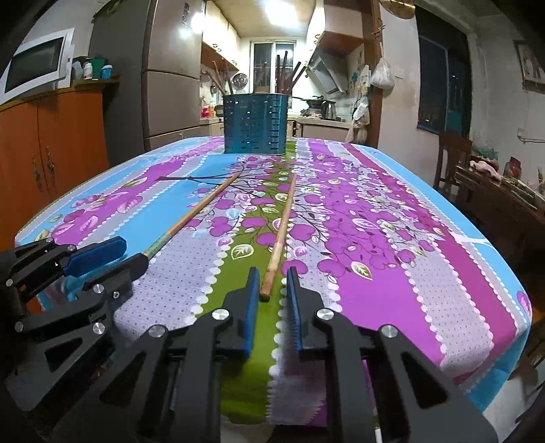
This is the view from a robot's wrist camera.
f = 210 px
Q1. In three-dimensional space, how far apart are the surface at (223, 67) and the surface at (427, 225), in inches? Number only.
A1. 141.4

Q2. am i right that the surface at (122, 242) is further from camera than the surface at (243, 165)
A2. No.

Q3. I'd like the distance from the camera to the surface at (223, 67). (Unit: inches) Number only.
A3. 101.1

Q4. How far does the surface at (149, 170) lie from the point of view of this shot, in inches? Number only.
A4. 14.7

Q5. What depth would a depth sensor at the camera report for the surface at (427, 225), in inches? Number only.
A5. 8.1

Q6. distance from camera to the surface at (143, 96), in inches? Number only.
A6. 28.6

